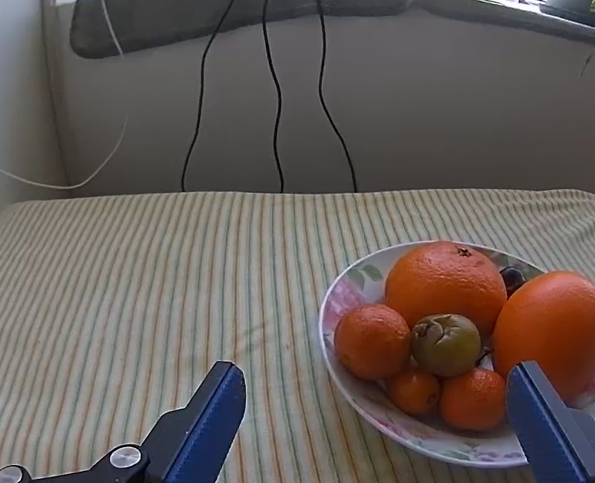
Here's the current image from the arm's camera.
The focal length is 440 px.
Operator: Please tell me the depth of the surface at (411,385) as seen from the camera. Report lengths in inches.
Robot: 7.9 in
Operator: Please tell me the depth of the surface at (64,289) as seen from the camera. Report lengths in inches.
Robot: 12.2 in
Operator: Please tell me the depth of the surface at (294,236) as seen from the camera. Report lengths in inches.
Robot: 14.4 in
Operator: Please tell me the depth of the surface at (134,384) as seen from the camera. Report lengths in inches.
Robot: 9.6 in
Operator: Please tell me the depth of the surface at (219,333) as seen from the camera. Report lengths in inches.
Robot: 11.0 in
Operator: Please tell me the depth of the surface at (50,376) as seen from the camera. Report lengths in inches.
Robot: 9.6 in
Operator: What's the z-distance of the surface at (342,418) from the camera? Report lengths in inches.
Robot: 8.8 in
